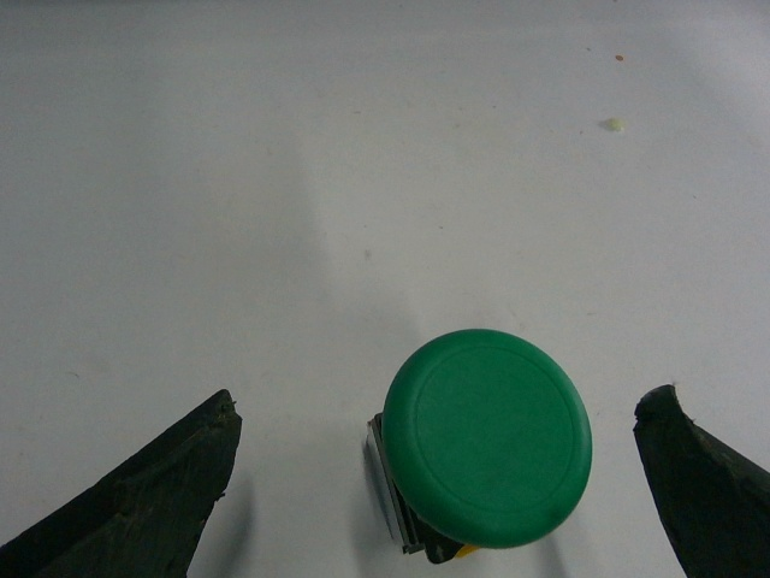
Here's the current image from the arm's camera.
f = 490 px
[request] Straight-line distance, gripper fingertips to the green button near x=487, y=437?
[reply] 0.8 inches.
